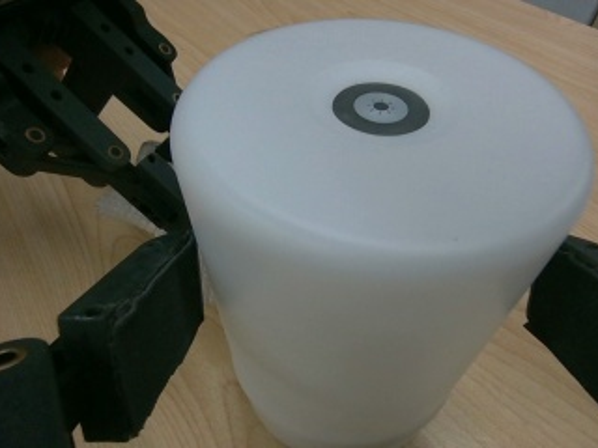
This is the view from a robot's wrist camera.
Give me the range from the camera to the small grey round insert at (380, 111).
Roughly 6.6 centimeters.
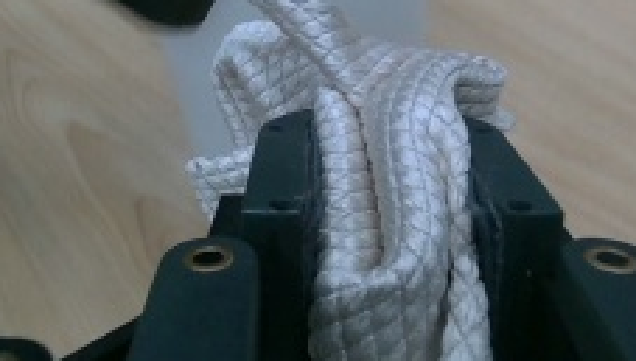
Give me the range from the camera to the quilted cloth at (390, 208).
Roughly 8.6 centimeters.
